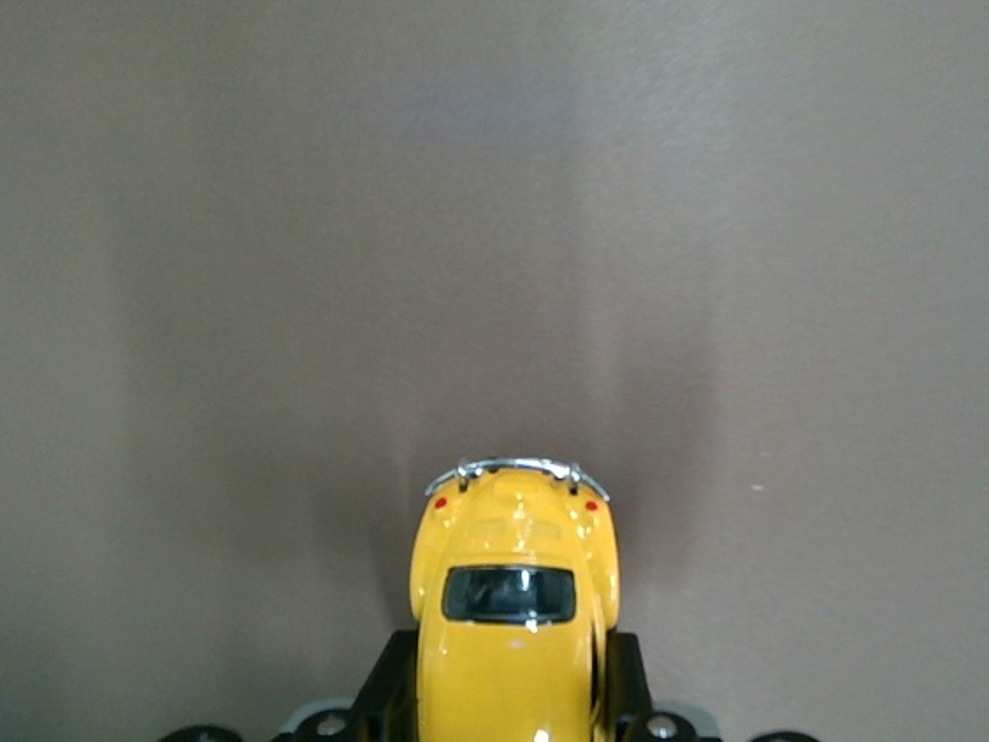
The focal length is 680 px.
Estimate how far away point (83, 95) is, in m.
0.156
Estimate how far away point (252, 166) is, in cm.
15.8
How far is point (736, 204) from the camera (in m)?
0.160
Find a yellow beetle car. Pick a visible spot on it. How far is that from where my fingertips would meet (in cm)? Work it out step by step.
Where the fingertips would meet: at (518, 672), depth ~ 16.4 cm
Yellow beetle car: at (513, 567), depth ~ 14.0 cm
Forward = object depth - fingertip depth = 14.0 - 16.4 = -2.4 cm
Right of the fingertips ~ 0.1 cm
Down from the fingertips ~ -3.1 cm
Straight-line distance = sqrt(forward**2 + right**2 + down**2) = sqrt((-2.4)**2 + 0.1**2 + (-3.1)**2) = 3.9 cm
